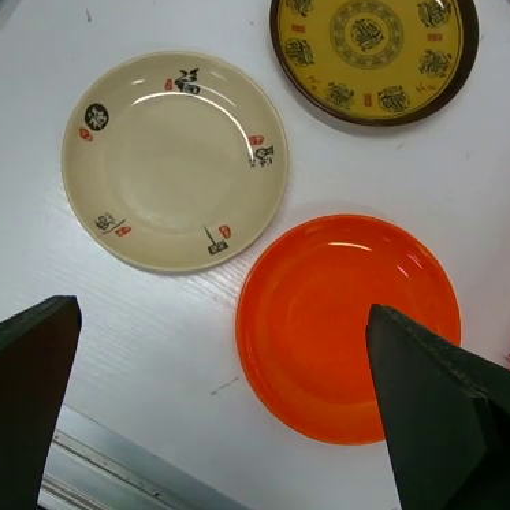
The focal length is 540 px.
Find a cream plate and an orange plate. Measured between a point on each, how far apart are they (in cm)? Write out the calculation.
Cream plate: at (172, 160), depth ≈ 37.1 cm
Orange plate: at (347, 327), depth ≈ 36.4 cm
Gap across the image ≈ 16.5 cm
Depth gap = 37.1 - 36.4 = 0.7 cm
Distance = √(gap across the image² + depth gap²) = √(16.5² + 0.7²) = 16.5 cm
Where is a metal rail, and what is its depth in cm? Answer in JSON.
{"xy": [131, 488], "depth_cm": 35.4}
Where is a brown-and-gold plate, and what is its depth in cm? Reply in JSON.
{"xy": [373, 25], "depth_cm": 39.4}
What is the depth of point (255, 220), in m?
0.364
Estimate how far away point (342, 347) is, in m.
0.362
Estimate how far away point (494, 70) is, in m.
0.398
